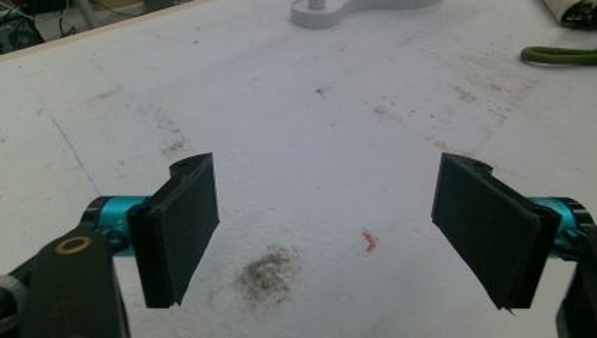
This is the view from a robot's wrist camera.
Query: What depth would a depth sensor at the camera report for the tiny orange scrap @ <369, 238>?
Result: It's about 15.9cm away.
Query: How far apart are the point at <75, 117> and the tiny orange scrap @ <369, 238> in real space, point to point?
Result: Estimated: 23.1cm.
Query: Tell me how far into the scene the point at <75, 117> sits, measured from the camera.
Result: That's 23.0cm.
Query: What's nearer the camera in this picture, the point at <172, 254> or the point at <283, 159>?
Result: The point at <172, 254> is in front.
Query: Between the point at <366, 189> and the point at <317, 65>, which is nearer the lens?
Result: Pretty sure it's the point at <366, 189>.
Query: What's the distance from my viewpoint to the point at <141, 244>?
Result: 7.0cm from the camera.
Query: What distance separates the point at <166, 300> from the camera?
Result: That's 7.3cm.
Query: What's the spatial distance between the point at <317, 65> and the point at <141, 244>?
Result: It comes to 24.4cm.
